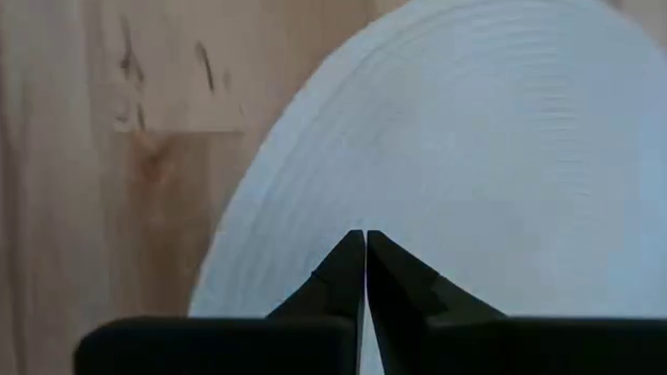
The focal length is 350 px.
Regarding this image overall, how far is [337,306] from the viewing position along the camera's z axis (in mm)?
60

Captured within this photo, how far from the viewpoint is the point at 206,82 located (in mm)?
108

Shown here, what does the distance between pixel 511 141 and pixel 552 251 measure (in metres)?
0.058

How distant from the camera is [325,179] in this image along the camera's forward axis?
12.2 centimetres

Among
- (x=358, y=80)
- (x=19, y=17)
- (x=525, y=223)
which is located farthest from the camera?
(x=525, y=223)

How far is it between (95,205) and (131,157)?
0.016 meters

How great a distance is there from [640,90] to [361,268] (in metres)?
0.228

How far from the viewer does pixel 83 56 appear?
9.5 centimetres

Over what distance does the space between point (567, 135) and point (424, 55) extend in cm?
9.2

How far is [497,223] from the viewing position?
15.4cm

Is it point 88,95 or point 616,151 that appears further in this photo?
point 616,151

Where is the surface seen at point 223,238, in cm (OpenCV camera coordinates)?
(-3.5, 1.6, 10.9)

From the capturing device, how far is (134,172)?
0.099m

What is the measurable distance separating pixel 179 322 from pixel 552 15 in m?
0.216

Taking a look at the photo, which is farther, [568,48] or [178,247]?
[568,48]

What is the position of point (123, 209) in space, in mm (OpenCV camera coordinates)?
(-60, 6, 98)

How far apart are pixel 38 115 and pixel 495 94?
0.168m

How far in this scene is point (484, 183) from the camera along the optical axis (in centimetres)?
15.2

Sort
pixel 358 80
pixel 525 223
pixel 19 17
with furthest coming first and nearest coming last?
pixel 525 223 > pixel 358 80 > pixel 19 17

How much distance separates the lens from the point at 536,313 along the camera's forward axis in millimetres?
160

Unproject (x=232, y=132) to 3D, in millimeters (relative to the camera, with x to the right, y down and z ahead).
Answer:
(-32, -18, 110)

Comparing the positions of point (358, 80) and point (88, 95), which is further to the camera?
point (358, 80)

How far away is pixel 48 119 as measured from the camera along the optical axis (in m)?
0.092
